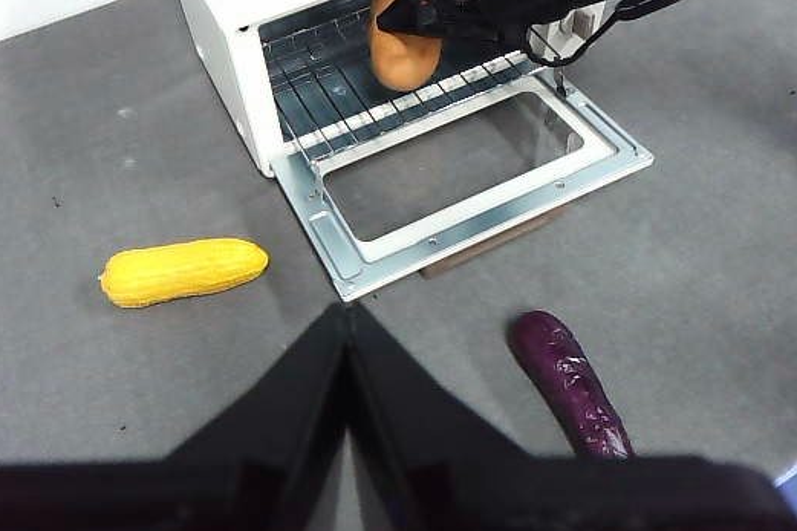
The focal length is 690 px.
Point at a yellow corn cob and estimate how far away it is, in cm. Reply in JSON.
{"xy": [144, 276], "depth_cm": 56.1}
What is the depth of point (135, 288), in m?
0.561
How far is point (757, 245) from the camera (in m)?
0.576
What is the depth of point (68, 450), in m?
0.520
